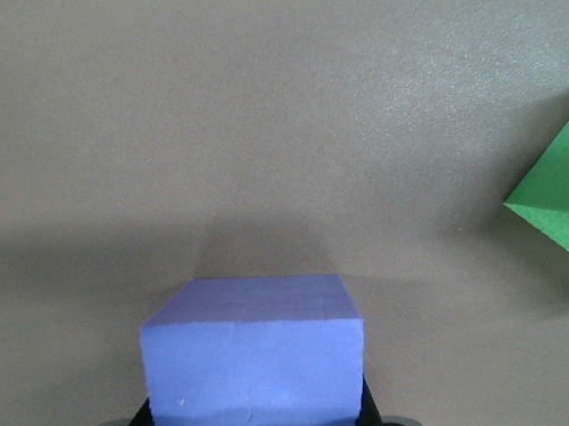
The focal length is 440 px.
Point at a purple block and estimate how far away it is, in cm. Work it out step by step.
Position in the image: (252, 359)
Endpoints: (148, 388), (361, 388)
Apparent size = 361 - 148 = 213 px
Physical size ~ 5.7 cm
Distance from the camera = focal length * physical size / apparent size = 440 * 5.7 / 213 = 11.8 cm
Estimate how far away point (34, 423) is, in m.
0.19
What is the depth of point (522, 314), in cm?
17.9
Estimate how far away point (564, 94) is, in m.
0.17
